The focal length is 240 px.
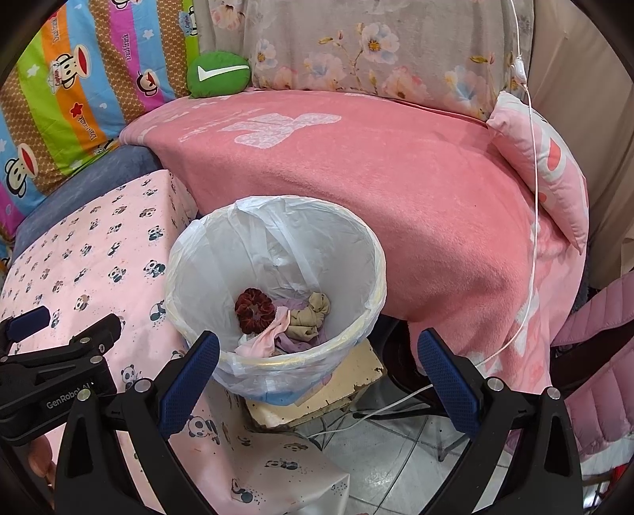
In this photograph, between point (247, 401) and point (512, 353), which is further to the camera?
point (247, 401)

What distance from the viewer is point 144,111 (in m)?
0.775

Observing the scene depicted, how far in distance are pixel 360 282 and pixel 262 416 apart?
0.928 ft

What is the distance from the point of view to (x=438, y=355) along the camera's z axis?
88mm

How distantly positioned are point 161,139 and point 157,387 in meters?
0.775

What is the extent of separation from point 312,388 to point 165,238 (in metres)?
0.290

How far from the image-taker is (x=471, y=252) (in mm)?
251

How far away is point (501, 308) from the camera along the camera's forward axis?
0.240 meters

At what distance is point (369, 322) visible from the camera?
0.206 metres

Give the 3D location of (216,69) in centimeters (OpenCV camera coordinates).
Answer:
(-51.4, -99.7, 85.7)

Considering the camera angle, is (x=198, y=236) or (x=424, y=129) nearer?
(x=198, y=236)

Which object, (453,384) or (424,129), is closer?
(453,384)

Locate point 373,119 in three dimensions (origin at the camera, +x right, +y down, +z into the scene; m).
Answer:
(0.139, -0.372, 0.528)

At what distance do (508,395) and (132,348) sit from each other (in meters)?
0.295

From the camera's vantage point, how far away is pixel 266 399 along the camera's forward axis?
232mm

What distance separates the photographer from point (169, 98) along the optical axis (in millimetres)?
851

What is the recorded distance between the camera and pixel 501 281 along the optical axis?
23.5 centimetres

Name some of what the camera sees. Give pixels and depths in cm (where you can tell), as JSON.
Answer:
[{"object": "pink blanket", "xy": [377, 170], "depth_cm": 34.4}, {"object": "dark red scrunchie", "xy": [254, 310], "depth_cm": 40.9}, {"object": "pink pillow", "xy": [551, 170]}, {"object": "tiled floor", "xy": [396, 468], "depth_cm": 62.4}, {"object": "round bin", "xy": [373, 277]}, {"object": "pink padded chair", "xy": [598, 357]}]
